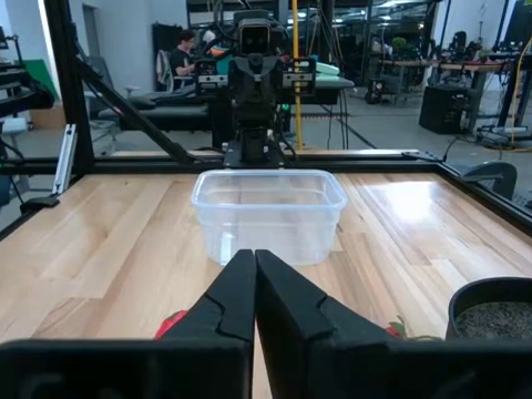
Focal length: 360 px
Along the camera's viewing axis, the plant pot at (518, 308) is 22.4 cm out.
In the end effector's frame, the plant pot at (518, 308)'s up/down displacement from the approach line is 8.5 cm down.
The off-center distance of the plant pot at (518, 308) from the gripper centerline is 17.4 cm right.
